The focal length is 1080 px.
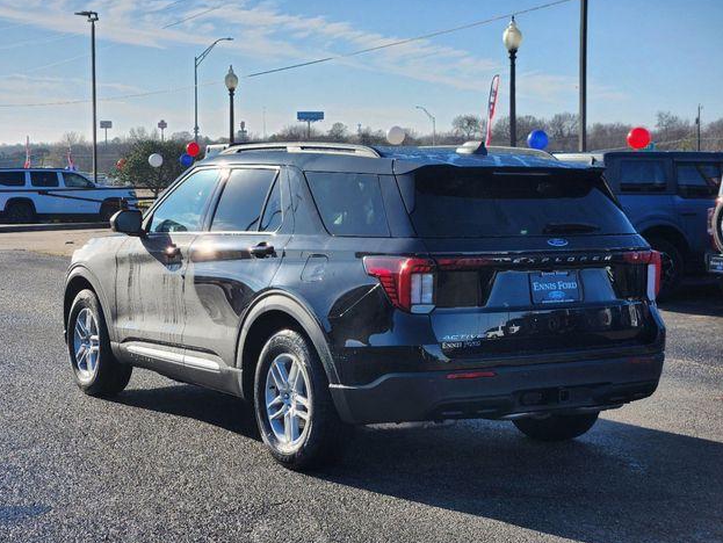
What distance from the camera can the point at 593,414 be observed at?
6406mm

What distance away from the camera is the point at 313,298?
18.5ft

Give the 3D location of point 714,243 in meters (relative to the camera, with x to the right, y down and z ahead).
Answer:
(4.26, -0.34, 12.97)

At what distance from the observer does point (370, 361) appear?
17.5 feet

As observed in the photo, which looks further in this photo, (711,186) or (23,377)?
(711,186)

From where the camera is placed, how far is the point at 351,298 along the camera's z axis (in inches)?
214

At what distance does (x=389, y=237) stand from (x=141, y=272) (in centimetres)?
263

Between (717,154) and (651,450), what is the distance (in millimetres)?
9318

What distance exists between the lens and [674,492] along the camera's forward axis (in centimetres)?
554

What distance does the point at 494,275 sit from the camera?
539cm

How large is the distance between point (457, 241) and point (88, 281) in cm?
377

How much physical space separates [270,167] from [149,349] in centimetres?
168

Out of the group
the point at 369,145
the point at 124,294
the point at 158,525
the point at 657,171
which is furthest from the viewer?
the point at 657,171

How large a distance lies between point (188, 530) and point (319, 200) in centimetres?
201

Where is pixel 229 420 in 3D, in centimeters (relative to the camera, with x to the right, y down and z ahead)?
(-89, 101, 726)

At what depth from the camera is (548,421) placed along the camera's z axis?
6657mm

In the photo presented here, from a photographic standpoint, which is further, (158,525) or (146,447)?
(146,447)

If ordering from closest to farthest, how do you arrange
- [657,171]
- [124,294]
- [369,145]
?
[369,145] → [124,294] → [657,171]

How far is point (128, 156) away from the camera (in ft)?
173

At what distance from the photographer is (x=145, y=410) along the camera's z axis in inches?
300

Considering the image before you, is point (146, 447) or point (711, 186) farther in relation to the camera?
point (711, 186)

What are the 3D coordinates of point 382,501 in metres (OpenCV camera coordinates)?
(0.10, 1.15, 5.36)

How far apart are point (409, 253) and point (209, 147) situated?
19604 mm
